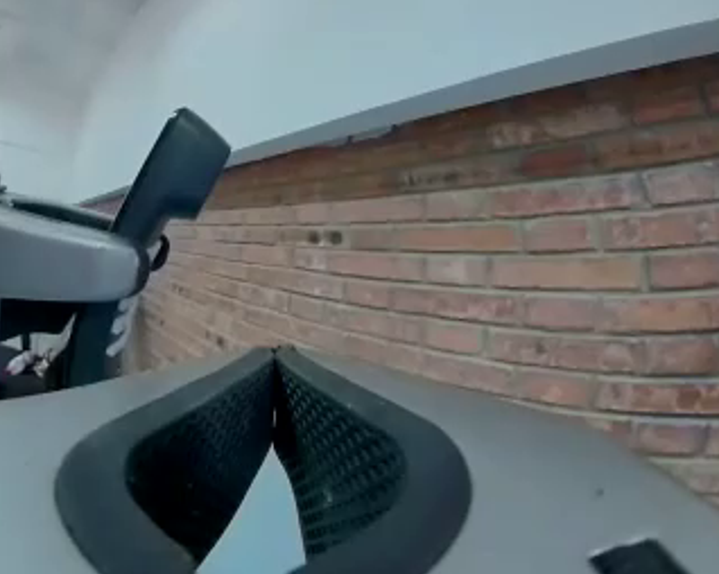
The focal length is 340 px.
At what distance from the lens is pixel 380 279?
0.72 metres

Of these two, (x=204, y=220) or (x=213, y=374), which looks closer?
(x=213, y=374)

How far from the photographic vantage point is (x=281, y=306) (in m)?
0.91

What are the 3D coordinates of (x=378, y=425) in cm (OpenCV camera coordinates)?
(0.5, 3.1, 8.1)

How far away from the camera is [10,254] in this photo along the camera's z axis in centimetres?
8.4

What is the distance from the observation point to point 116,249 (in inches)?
4.26

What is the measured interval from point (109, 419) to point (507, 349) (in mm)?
596

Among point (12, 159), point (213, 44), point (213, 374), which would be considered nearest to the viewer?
point (213, 374)

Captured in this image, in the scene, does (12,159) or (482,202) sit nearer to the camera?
(482,202)

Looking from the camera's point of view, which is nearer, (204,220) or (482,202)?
(482,202)

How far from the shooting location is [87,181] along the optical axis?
230.0 cm

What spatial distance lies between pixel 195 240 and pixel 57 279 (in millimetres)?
1233

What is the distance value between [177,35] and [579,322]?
181.8 cm

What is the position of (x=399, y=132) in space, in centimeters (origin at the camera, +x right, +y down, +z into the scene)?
(9.2, -31.1, 66.7)

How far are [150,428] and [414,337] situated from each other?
632 millimetres

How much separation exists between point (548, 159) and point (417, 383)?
0.55 metres

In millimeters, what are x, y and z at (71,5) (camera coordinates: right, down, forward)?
(-2413, -2282, 1574)

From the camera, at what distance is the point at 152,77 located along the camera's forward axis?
1.34 meters

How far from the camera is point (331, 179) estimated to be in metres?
0.78

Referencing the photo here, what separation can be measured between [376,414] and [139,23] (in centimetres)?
307.5

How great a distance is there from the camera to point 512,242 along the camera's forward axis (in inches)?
22.19

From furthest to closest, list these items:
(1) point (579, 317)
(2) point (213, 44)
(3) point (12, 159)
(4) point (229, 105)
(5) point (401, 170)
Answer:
(3) point (12, 159)
(2) point (213, 44)
(4) point (229, 105)
(5) point (401, 170)
(1) point (579, 317)

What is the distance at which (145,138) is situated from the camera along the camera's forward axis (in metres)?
1.30
